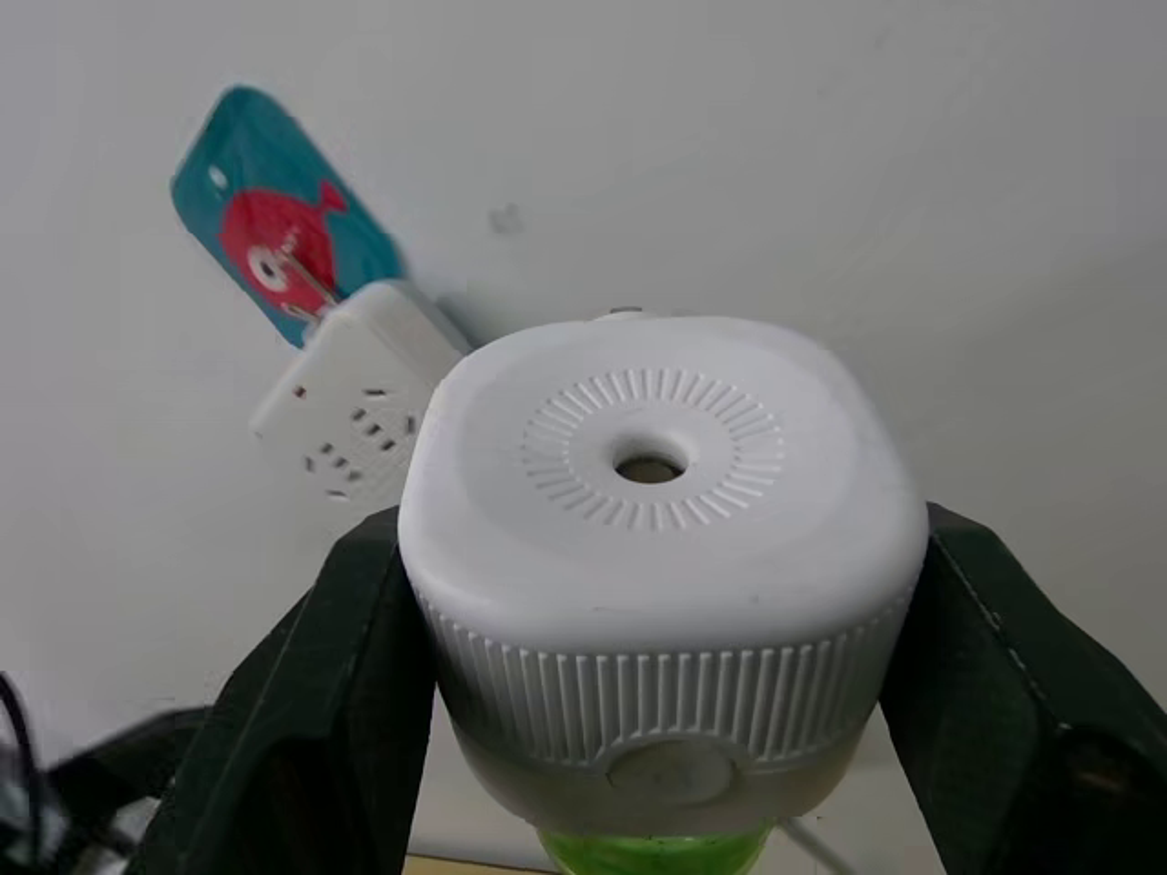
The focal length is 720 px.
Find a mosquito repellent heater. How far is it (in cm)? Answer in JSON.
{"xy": [666, 529], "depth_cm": 7.1}
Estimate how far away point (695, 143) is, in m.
0.178
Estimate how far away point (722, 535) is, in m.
0.070
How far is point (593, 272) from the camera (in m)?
0.206
